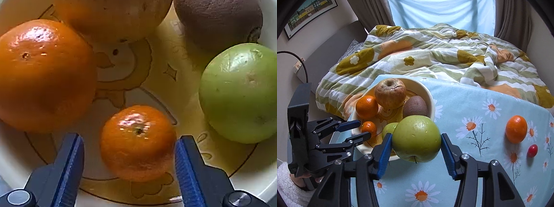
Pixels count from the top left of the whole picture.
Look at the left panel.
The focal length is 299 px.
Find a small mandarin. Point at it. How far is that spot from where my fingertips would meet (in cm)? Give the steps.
Where the fingertips would meet: pixel (129, 144), depth ≈ 13.1 cm
Small mandarin: pixel (137, 142), depth ≈ 11.0 cm
Forward = object depth − fingertip depth = 11.0 − 13.1 = -2.1 cm
Right of the fingertips ≈ 0.3 cm
Down from the fingertips ≈ -0.6 cm
Distance = √(forward² + right² + down²) = √((-2.1)² + 0.3² + (-0.6)²) = 2.2 cm
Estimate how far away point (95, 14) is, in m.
0.15
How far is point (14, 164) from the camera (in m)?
0.12
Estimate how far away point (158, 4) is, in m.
0.15
